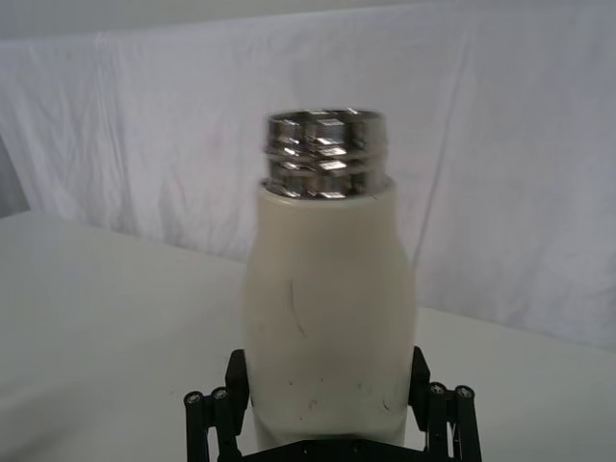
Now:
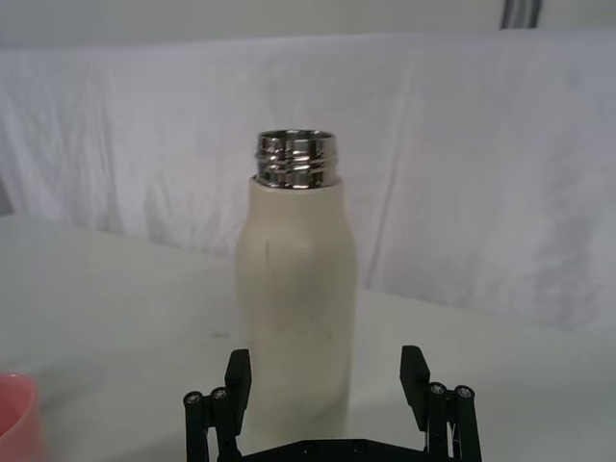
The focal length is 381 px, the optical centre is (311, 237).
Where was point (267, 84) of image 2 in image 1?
[289, 66]
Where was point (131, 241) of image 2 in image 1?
[144, 241]
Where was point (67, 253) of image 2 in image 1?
[76, 255]
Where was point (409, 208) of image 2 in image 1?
[455, 208]
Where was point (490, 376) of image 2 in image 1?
[566, 423]
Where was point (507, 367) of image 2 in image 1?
[587, 410]
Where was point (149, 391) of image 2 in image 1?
[150, 429]
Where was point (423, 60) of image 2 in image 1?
[477, 30]
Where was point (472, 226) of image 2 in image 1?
[531, 230]
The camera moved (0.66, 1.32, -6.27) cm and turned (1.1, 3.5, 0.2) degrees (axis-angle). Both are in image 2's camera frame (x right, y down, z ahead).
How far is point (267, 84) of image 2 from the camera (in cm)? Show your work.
Match in image 1: (289, 66)
Lens distortion: small
Corrected for the turn = (289, 66) rotated by (-1.1, -3.5, -0.2) degrees = (265, 74)
Parallax in y = 74 − 84 = -10 px
Pixels from centre = 74 − 237 = -163 px
Depth = (focal length × move down − pixels from centre × move ahead) ÷ parallax = (381 × 1.32 − (-163) × (-6.27)) ÷ (-10) = (502.92 − 1022.01) ÷ (-10) = -519.09 ÷ (-10) = 51.9 cm
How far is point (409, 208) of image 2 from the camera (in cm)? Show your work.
Match in image 1: (455, 208)
Lens distortion: small
Corrected for the turn = (455, 208) rotated by (-1.1, -3.5, -0.2) degrees = (429, 215)
Parallax in x = 429 − 409 = 20 px
Pixels from centre = 429 − 311 = 118 px
Depth = (focal length × move right − pixels from centre × move ahead) ÷ parallax = (381 × 0.66 − 118 × (-6.27)) ÷ 20 = (251.46 − (-739.86)) ÷ 20 = 991.32 ÷ 20 = 49.6 cm
